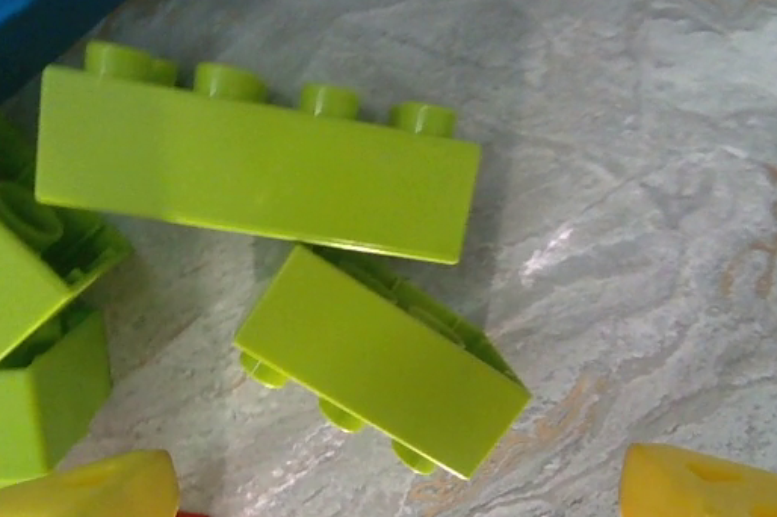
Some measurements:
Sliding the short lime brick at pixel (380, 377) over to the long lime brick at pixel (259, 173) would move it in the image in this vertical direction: up.
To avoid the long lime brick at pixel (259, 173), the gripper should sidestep right.
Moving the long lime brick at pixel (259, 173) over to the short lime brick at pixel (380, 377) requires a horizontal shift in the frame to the right.
